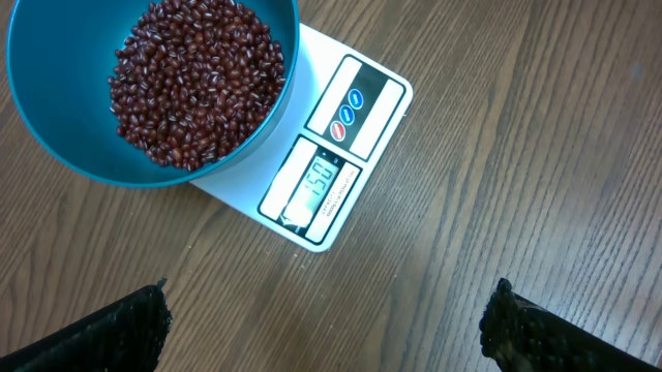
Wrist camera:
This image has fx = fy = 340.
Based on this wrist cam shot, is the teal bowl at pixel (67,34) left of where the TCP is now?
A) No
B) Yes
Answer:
B
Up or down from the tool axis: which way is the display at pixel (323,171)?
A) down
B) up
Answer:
A
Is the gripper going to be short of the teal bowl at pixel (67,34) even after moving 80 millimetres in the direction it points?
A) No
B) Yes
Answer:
B
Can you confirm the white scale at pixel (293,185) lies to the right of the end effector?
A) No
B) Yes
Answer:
A
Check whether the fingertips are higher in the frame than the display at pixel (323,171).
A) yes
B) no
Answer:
B
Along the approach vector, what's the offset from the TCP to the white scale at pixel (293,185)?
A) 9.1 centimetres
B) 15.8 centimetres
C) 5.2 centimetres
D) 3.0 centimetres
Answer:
B
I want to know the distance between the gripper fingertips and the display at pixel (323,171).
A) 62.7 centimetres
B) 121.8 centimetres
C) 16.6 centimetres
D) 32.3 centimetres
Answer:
C
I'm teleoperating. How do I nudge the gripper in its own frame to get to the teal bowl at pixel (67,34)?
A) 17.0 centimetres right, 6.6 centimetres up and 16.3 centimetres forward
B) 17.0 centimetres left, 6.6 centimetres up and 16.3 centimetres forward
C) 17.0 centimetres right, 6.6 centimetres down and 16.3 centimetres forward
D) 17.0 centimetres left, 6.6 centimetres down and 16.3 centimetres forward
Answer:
B
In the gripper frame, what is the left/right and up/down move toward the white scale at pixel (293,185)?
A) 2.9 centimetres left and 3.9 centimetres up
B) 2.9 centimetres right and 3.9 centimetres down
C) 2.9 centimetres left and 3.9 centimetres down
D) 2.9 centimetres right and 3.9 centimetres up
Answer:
C
